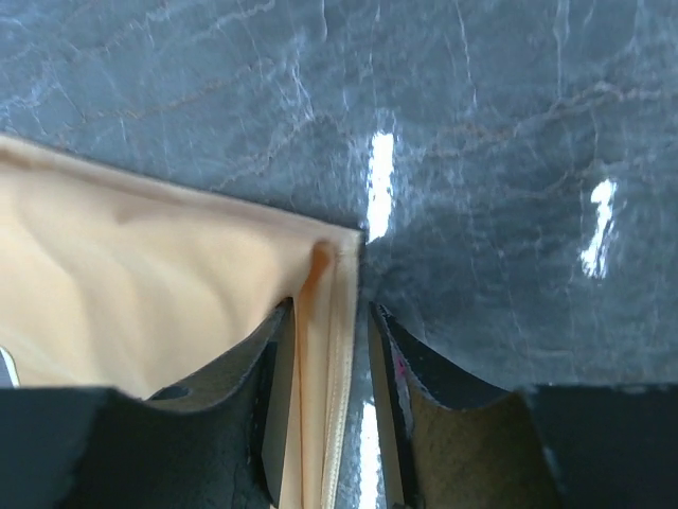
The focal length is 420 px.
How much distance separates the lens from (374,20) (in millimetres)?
123

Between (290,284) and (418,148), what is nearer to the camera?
(418,148)

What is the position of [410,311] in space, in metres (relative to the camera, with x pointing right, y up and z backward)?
(0.026, -0.020, -0.146)

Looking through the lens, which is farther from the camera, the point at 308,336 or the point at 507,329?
the point at 308,336

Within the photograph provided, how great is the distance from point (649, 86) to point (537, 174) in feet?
0.103

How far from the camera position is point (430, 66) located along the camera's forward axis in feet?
0.393

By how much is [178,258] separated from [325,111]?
0.094 m

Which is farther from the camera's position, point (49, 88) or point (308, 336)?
point (49, 88)

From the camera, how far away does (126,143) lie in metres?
0.183

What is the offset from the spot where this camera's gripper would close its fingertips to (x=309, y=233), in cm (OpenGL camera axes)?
(-0.8, 2.9, -0.4)

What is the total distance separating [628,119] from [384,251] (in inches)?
3.06

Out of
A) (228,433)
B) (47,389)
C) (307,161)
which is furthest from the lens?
(307,161)

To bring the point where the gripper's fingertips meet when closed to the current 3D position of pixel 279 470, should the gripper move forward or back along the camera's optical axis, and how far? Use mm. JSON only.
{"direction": "back", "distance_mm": 39}

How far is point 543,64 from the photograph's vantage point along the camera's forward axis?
0.108m

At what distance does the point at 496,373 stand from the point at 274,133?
0.373ft

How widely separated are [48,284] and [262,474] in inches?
8.47

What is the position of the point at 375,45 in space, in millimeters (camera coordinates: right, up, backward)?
(12, 64, -125)

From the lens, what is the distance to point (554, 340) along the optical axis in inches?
5.02

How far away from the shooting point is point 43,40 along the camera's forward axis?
0.186 meters

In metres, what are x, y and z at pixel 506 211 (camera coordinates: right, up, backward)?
(0.050, 0.013, -0.123)

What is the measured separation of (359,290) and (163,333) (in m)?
0.112

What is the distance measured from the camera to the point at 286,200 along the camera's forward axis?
15.5 centimetres

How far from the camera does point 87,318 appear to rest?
0.754 ft

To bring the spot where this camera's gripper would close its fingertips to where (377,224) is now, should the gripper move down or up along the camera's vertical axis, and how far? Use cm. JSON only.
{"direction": "up", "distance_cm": 3.1}

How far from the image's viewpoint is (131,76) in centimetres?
17.0

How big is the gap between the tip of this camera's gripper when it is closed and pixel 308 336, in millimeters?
23

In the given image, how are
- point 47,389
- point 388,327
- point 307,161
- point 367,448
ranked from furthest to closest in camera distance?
point 367,448
point 307,161
point 388,327
point 47,389
